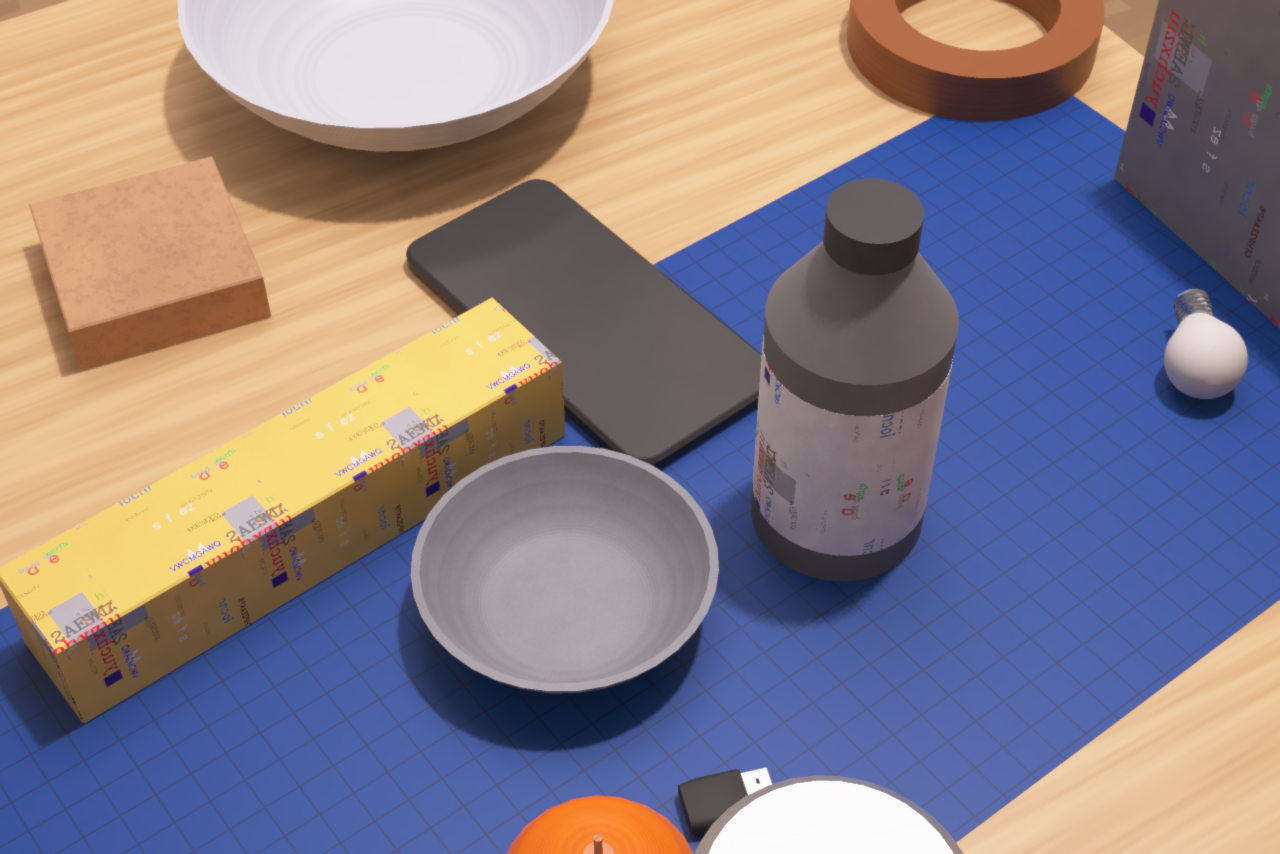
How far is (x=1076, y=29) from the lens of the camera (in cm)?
83.1

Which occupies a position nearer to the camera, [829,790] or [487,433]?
[829,790]

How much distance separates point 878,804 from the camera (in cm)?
47.2

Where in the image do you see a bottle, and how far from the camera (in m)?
[852, 390], 0.581 m

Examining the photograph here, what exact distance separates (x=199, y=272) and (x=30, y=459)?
0.10m

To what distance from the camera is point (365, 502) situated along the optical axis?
644 mm

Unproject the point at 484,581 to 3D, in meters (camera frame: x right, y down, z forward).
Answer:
(-0.055, 0.054, 0.649)

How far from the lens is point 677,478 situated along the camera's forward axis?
687 mm

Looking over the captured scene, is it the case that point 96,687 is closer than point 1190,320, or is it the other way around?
point 96,687

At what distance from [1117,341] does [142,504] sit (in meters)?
0.38

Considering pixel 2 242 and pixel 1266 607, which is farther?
pixel 2 242

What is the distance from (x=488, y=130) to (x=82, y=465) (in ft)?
0.72

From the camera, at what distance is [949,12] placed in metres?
0.88

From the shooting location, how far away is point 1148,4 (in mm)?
2411

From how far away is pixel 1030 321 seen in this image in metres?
0.74

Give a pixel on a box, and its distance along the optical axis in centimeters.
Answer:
[279, 507], 62.4 centimeters

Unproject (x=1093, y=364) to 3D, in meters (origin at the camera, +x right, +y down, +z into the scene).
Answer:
(0.179, -0.025, 0.726)

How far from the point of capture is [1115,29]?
237.6 cm

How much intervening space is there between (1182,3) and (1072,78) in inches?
4.33
